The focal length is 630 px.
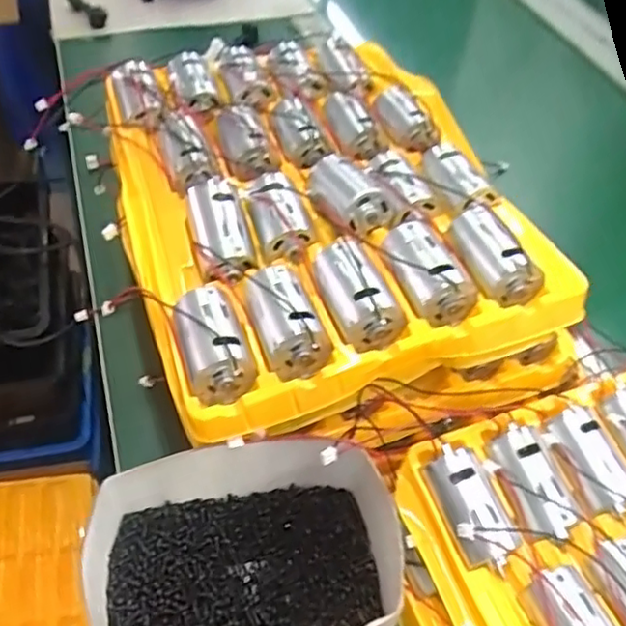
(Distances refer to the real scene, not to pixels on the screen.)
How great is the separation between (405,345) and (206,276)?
0.129 metres

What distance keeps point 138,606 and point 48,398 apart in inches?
21.05

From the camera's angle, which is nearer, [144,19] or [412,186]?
[412,186]

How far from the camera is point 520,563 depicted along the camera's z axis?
33.9cm

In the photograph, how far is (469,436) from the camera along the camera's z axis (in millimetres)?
373

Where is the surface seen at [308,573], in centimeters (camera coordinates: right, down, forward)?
(-0.2, 14.9, 36.2)

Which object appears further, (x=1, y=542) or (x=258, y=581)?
(x=1, y=542)

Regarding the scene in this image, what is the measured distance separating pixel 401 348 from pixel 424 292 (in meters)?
0.033

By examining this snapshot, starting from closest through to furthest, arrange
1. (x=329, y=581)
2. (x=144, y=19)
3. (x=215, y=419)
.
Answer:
1. (x=215, y=419)
2. (x=329, y=581)
3. (x=144, y=19)

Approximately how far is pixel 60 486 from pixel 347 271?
0.664 m

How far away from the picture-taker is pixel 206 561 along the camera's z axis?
366mm

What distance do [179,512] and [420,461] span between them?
0.144 m

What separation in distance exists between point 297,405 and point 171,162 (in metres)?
0.209

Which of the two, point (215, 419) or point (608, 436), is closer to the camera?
point (215, 419)

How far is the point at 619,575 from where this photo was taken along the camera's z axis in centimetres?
32.0

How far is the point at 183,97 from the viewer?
0.471 meters

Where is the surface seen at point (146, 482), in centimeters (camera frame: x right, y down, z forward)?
(-9.0, 9.2, 34.2)

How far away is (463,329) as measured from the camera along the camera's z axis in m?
0.339

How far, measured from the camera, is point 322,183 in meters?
0.415

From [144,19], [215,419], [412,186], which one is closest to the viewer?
[215,419]

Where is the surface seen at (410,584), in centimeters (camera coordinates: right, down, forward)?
(5.4, 15.2, 35.3)

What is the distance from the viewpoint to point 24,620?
76.6 cm

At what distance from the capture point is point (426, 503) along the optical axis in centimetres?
35.3
